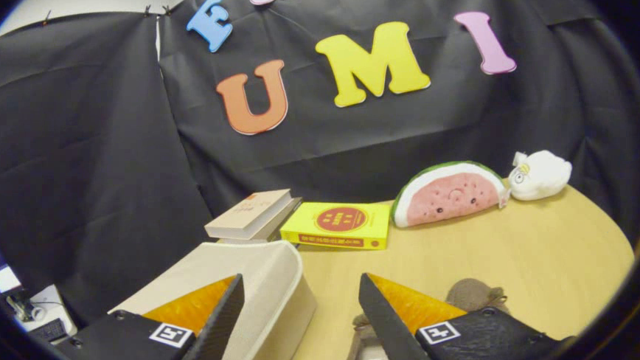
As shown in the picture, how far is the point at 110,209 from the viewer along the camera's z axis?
2.296 feet

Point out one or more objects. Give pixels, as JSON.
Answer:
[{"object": "shoes", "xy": [375, 358]}, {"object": "box", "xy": [265, 314]}, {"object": "worktop", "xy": [530, 248]}]

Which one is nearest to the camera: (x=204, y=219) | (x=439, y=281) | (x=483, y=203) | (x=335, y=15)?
(x=439, y=281)

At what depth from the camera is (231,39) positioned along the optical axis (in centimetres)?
87.3

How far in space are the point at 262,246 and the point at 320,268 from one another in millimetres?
214

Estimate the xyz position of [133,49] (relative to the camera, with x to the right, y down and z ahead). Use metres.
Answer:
(-1.063, -0.854, 0.819)

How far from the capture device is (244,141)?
981 millimetres

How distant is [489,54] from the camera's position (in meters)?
0.59

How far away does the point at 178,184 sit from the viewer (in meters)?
1.01

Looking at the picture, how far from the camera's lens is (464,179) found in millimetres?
495

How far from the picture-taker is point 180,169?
1.03 m

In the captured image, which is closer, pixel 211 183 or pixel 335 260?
pixel 335 260

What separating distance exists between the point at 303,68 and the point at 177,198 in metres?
0.88

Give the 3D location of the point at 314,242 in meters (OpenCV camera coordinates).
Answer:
(-0.012, 0.172, 0.553)

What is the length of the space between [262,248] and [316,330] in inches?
7.17

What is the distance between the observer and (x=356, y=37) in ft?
2.39

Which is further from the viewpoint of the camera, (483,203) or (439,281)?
(483,203)

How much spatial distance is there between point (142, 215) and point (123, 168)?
0.845 ft
